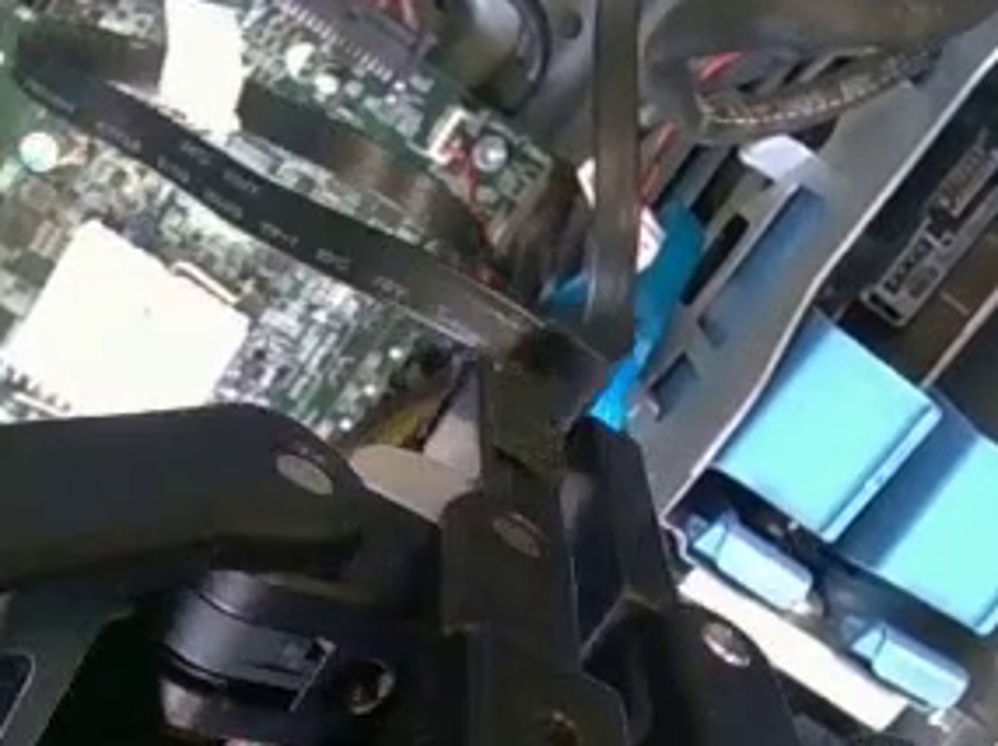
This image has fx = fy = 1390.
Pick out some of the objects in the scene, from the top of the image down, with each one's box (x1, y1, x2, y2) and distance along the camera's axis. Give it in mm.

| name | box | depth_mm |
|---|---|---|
| blue plastic latch | [550, 203, 707, 434] | 246 |
| blue plastic latch | [718, 315, 945, 543] | 201 |
| blue plastic latch | [690, 511, 812, 613] | 206 |
| blue plastic latch | [851, 623, 970, 711] | 213 |

